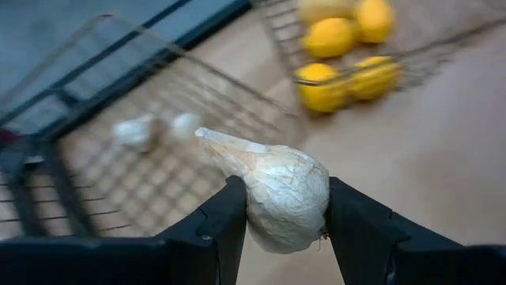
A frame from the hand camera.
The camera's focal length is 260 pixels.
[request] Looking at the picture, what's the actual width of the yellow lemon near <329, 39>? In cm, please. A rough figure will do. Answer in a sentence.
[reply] The width of the yellow lemon near <329, 39> is 5 centimeters.
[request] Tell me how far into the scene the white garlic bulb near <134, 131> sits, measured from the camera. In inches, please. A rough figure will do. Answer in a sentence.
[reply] Along the camera's viewing axis, the white garlic bulb near <134, 131> is 13 inches out.
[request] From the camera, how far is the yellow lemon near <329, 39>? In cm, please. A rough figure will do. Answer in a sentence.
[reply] The distance from the camera to the yellow lemon near <329, 39> is 35 centimeters.
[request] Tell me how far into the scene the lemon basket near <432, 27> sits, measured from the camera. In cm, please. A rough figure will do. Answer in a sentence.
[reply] The estimated depth of the lemon basket near <432, 27> from the camera is 37 centimeters.
